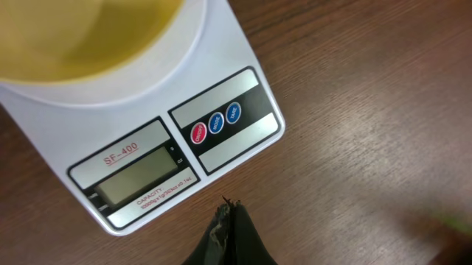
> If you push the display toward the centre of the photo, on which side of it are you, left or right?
Left.
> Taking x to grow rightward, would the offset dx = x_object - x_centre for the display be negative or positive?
Negative.
